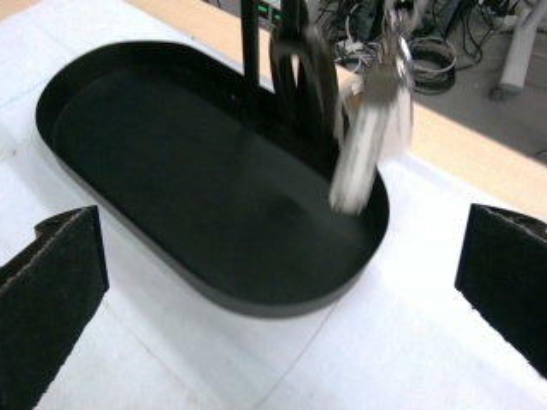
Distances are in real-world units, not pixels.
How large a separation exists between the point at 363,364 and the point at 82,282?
7.43 inches

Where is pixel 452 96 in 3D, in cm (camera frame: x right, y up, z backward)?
(61.4, 37.6, -133.9)

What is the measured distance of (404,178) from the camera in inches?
11.80

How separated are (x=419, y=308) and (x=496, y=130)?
1.230 metres

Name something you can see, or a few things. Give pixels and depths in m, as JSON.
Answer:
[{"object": "dangling keys", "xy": [370, 128], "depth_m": 0.189}]

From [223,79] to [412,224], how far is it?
0.648 feet

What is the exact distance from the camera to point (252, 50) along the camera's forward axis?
258 mm

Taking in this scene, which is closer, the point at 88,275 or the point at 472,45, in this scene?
the point at 88,275

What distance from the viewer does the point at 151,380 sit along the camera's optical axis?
20.6 cm

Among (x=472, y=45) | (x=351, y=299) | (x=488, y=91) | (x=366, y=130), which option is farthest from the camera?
(x=472, y=45)

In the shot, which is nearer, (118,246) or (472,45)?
(118,246)

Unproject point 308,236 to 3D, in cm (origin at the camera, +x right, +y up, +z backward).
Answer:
(2.4, -2.2, -26.2)

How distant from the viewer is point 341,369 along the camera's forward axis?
21.9 centimetres

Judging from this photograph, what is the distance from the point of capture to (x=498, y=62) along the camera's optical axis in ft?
4.786

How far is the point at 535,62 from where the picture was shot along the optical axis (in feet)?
4.818

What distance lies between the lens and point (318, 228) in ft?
0.874

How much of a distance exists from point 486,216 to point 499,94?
4.860 ft

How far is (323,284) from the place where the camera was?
24.4 cm
